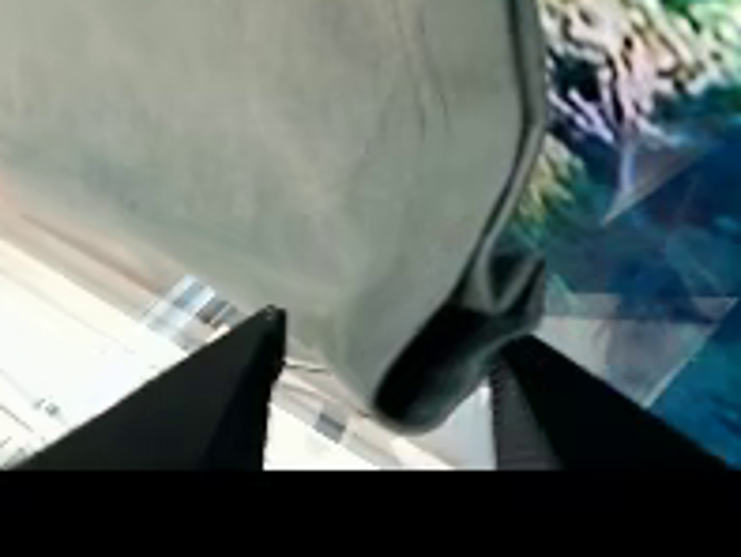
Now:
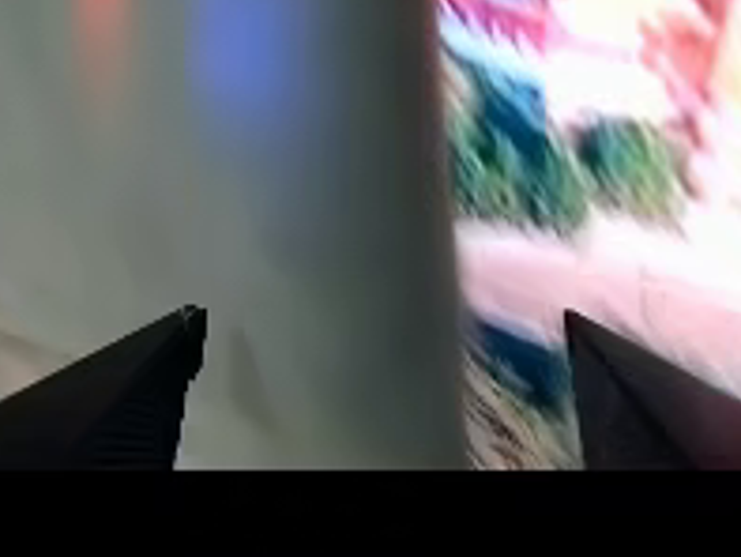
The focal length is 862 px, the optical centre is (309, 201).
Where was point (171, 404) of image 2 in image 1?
on the gripper
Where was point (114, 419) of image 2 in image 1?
on the gripper
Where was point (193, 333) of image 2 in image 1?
on the gripper
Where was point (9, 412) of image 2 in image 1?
on the gripper
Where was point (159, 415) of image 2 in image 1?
on the gripper
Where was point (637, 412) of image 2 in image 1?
on the gripper
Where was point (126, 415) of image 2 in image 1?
on the gripper
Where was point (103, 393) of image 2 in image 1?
on the gripper
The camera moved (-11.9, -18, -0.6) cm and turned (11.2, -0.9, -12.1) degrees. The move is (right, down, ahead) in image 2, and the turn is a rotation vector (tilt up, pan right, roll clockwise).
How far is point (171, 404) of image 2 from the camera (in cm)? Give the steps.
Match in image 1: it moves with the camera, so can't triangulate
Estimated depth ≈ 15.1 cm
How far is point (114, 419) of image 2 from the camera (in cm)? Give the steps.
Match in image 1: it moves with the camera, so can't triangulate
Estimated depth ≈ 12.6 cm
